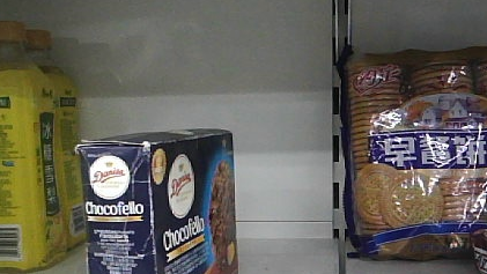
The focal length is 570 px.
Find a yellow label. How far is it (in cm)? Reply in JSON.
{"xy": [23, 237], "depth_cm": 49.3}
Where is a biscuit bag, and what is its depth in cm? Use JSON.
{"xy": [448, 149], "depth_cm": 48.5}
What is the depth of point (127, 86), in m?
0.597
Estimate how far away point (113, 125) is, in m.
0.604
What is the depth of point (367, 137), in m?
0.505
